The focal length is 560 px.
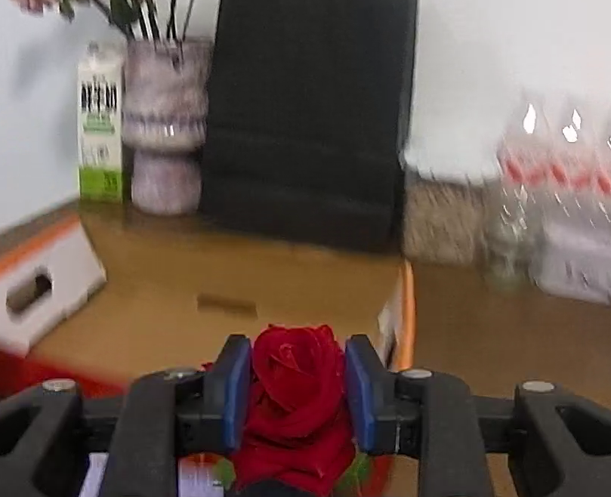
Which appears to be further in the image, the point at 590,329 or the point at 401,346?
the point at 590,329

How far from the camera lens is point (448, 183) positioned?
0.65 m

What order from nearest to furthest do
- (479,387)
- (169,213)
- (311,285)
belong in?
(479,387) < (311,285) < (169,213)

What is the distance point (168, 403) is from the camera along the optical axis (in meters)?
0.09

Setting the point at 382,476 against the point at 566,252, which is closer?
the point at 382,476

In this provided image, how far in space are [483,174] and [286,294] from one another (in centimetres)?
28.5

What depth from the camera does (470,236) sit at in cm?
66.5

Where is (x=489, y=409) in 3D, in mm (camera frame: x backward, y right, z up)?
(-93, 32, -29)

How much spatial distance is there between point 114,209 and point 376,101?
1.326 ft

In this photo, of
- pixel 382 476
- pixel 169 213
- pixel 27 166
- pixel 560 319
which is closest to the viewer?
pixel 382 476

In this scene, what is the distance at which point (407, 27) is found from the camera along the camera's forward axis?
0.59m

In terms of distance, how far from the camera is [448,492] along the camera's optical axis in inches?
2.46

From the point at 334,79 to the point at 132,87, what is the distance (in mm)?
282

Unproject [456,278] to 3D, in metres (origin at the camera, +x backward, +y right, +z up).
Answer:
(-0.645, 0.177, -0.036)

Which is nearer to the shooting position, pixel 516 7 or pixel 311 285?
pixel 311 285

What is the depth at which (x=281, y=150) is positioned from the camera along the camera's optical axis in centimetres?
69.3

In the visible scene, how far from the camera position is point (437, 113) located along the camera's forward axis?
0.73 meters

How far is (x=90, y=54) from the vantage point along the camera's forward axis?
0.75 metres

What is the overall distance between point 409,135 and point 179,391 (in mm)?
672

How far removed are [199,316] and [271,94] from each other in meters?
0.30

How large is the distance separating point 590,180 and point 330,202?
0.34m

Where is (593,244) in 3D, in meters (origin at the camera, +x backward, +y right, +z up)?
(-0.609, 0.343, 0.001)

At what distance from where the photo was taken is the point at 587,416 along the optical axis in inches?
3.15
